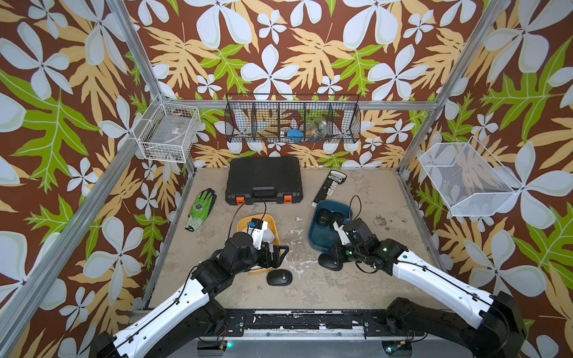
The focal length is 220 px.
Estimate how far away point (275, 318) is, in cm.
77.4
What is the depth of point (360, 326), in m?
0.763
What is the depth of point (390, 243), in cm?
58.1
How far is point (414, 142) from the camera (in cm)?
110.3
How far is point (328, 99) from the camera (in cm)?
94.4
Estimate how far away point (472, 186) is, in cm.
78.7
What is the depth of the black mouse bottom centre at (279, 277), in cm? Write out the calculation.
True size ~ 9.8 cm
Edges: (266, 277), (292, 277)
Size in the image = 292 - 266 = 26 px
Distance = focal length * true size / size in the image = 220 * 9.8 / 26 = 82.9 cm
